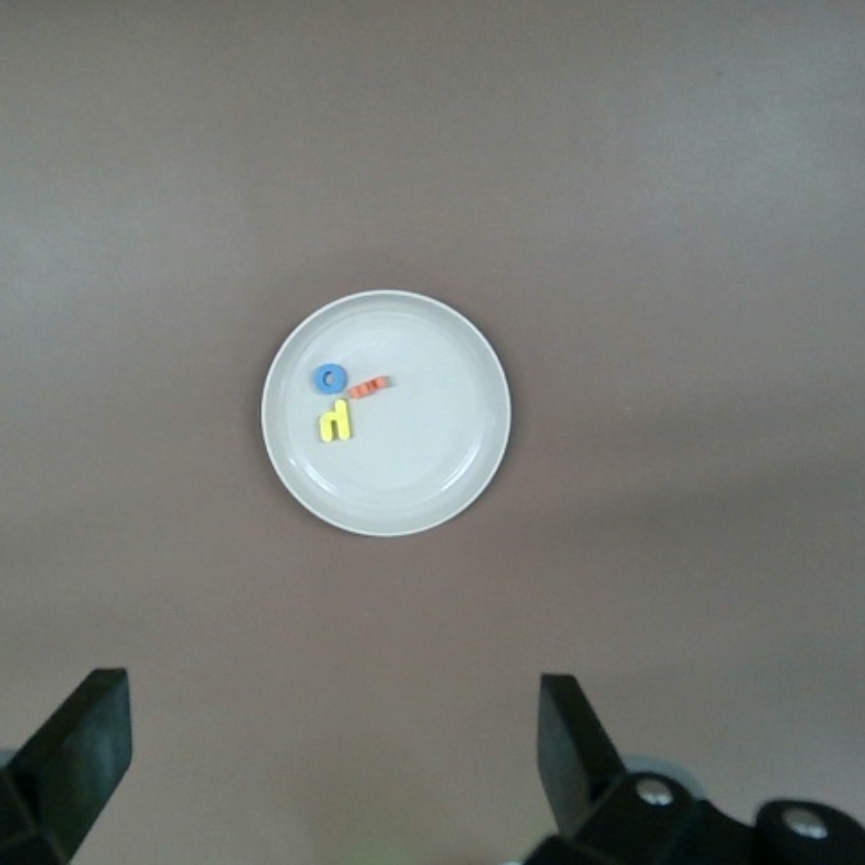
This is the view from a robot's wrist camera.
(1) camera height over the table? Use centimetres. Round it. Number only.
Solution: 57
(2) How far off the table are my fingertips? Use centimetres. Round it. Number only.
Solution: 42
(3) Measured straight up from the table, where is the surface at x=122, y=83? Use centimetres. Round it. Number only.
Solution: 0
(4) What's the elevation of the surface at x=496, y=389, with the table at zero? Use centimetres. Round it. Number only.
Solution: 2
